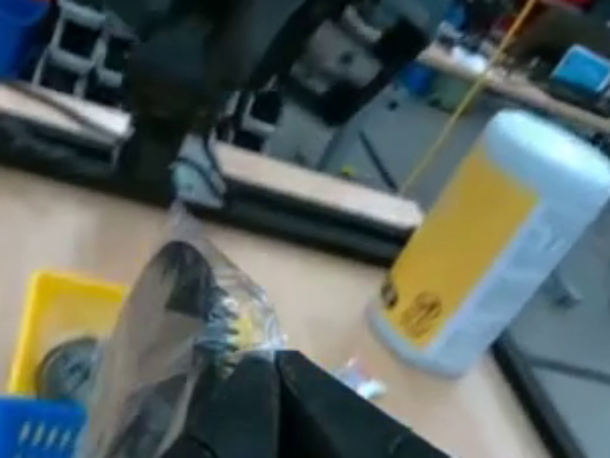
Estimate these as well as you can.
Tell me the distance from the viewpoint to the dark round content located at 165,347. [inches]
Around 5.0 in.
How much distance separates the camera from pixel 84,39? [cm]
Approximately 212.1 cm.
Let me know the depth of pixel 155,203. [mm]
Roughly 620 mm from the viewpoint.
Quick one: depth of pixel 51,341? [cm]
Roughly 39.5 cm.
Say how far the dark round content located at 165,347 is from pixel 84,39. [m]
That's roughly 2.215 m.
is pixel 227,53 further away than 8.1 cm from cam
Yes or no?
Yes.
